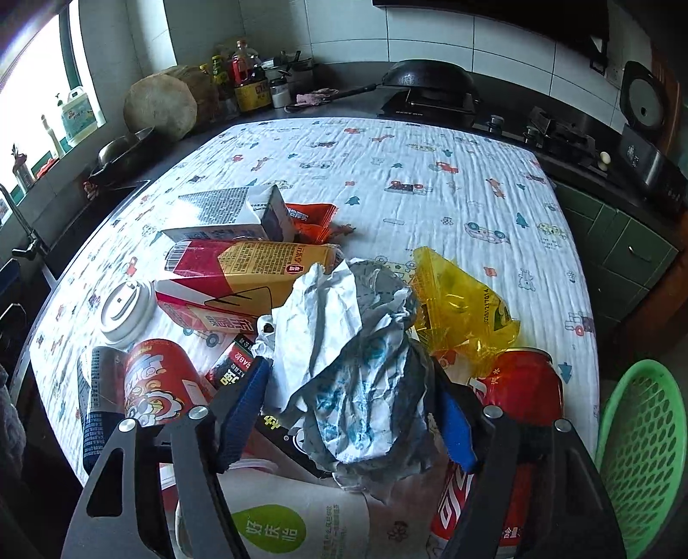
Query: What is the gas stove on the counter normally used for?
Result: It is used for heating and cooking food.
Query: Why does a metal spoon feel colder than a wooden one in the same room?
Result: Metal conducts heat away from your hand faster than wood does.
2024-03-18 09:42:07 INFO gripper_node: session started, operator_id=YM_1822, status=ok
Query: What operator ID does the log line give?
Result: The operator ID is YM_1822.
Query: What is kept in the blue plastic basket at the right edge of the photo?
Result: The basket is green, not blue.
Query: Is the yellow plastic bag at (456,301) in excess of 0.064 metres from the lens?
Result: yep
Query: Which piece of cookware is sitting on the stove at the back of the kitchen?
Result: Wok
